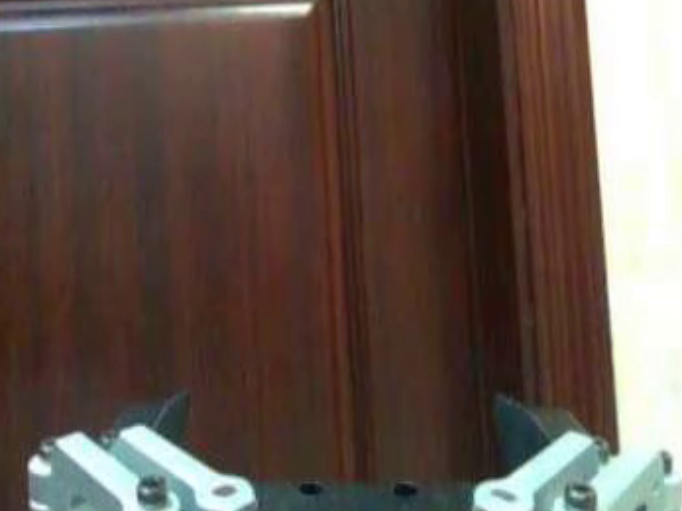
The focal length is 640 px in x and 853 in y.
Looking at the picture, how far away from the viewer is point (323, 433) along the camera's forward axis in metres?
0.64

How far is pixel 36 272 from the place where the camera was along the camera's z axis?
58.7 cm

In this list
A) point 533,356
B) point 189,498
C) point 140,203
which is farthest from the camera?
point 140,203

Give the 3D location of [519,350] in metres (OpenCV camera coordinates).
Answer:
(0.156, 0.061, 0.570)

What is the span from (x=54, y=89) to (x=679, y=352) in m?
0.60

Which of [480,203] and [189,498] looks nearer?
[189,498]

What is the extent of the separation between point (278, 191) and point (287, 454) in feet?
0.63

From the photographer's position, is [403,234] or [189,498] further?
[403,234]

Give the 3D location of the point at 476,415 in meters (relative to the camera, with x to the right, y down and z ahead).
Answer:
(0.136, 0.119, 0.657)

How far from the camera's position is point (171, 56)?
611 mm

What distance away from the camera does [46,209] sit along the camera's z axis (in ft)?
1.93

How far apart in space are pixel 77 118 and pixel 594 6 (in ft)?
1.60

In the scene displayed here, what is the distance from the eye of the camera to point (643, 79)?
590 millimetres

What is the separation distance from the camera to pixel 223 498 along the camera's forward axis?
0.13 metres

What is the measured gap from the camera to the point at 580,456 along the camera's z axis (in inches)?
5.93

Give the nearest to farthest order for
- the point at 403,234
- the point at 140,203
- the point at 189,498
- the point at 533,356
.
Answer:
the point at 189,498 < the point at 533,356 < the point at 140,203 < the point at 403,234

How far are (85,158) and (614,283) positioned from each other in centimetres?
49.4

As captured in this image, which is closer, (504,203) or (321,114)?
(504,203)

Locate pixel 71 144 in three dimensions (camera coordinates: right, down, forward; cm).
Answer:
(-25.6, -8.0, 59.3)

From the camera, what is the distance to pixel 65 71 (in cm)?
59.2

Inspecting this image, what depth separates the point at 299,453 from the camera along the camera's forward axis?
24.93 inches

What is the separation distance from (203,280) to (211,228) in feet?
0.12

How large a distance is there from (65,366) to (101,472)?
49.7 centimetres
